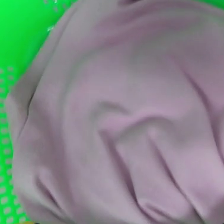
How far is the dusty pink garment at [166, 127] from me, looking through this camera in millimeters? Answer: Looks like 155 mm.
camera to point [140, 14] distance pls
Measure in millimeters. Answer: The camera is 161 mm from point [140, 14].
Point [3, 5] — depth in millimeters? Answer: Roughly 145 mm.
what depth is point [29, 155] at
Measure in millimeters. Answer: 165 mm from the camera.
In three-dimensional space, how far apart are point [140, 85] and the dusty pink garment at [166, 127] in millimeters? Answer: roughly 33 mm
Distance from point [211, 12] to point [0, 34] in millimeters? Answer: They're about 152 mm apart.
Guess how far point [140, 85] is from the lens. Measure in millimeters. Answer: Around 165 mm.
